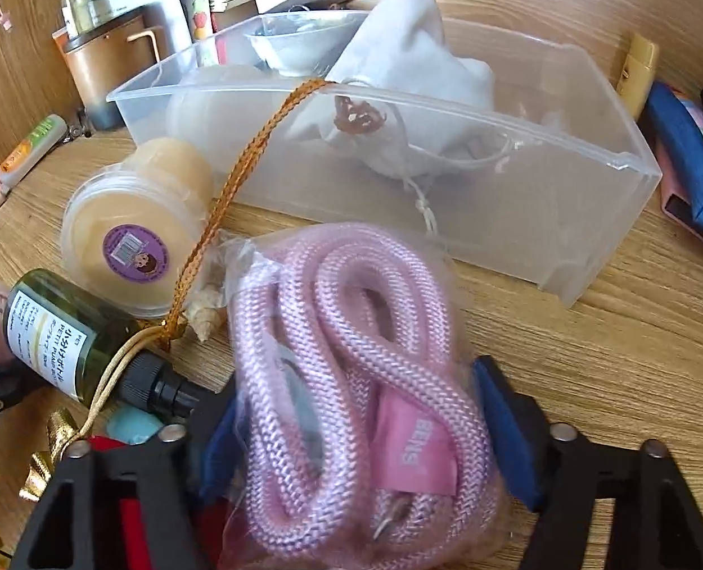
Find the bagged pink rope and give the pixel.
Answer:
(354, 398)

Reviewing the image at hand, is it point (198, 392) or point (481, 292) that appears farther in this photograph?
point (481, 292)

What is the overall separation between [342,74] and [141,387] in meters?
0.151

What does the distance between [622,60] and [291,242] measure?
350mm

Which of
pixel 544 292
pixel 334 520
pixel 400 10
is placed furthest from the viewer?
pixel 544 292

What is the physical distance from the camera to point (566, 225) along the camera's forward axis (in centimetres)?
10.6

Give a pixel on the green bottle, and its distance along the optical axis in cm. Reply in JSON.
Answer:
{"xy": [72, 336], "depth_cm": 8.9}

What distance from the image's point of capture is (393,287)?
0.108 m

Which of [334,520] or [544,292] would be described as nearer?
[334,520]

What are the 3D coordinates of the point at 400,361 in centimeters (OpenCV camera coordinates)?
(1.3, 2.0, 9.0)

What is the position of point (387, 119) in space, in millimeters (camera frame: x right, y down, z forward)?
(11, -54, 103)

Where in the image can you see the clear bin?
[583,218]

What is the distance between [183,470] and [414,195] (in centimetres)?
11.8

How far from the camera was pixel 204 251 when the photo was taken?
0.115 m

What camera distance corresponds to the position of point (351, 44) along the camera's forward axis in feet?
0.432

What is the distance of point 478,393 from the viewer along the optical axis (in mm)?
92

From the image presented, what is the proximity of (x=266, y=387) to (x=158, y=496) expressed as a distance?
1.56 inches

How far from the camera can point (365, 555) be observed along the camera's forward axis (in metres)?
0.069

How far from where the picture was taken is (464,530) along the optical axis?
0.070 m

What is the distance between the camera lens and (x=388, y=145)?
113 mm
